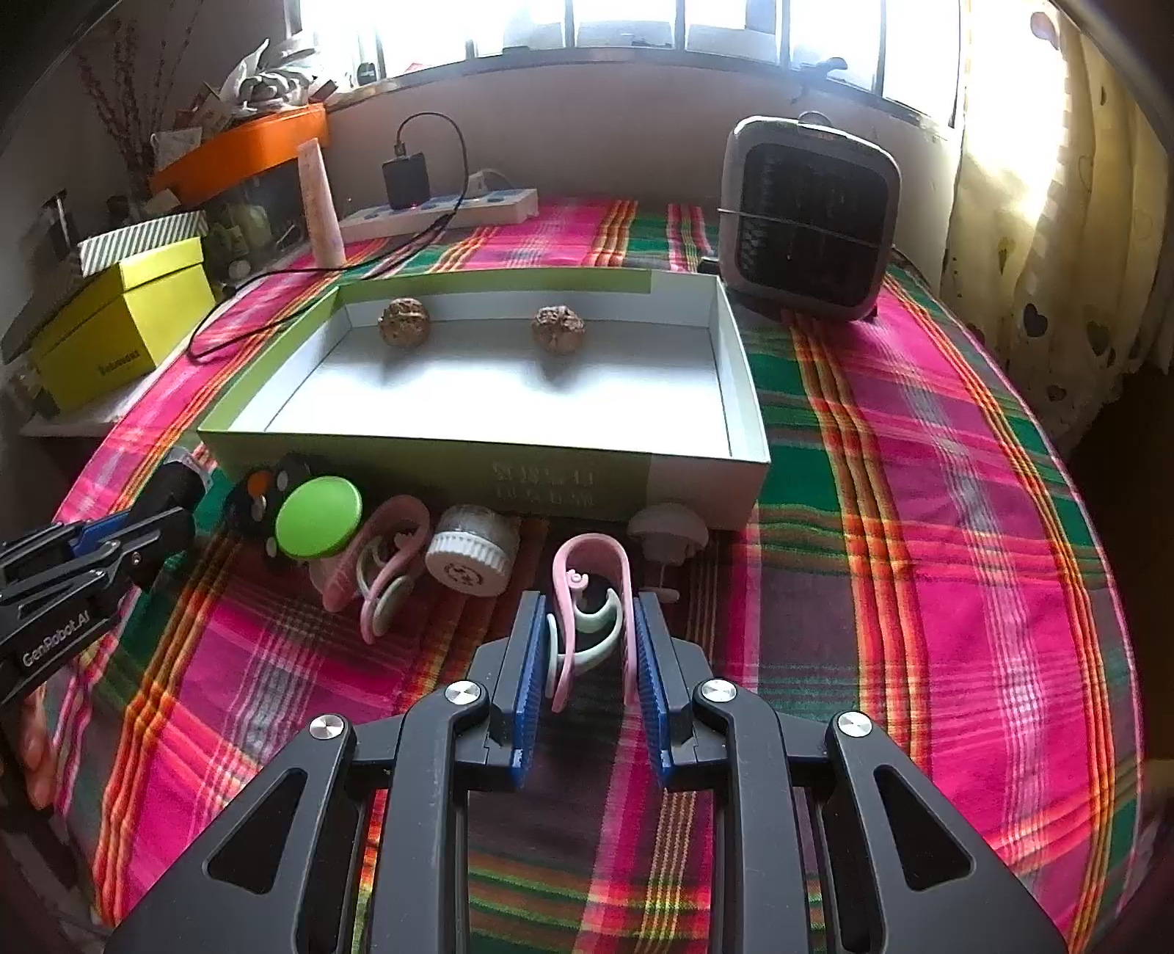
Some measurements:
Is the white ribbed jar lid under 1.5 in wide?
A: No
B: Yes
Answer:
B
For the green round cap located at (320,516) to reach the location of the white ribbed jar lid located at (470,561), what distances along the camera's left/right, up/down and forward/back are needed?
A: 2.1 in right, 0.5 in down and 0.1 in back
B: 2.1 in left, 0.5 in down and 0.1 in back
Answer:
A
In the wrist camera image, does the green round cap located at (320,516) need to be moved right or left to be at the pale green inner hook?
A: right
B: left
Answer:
A
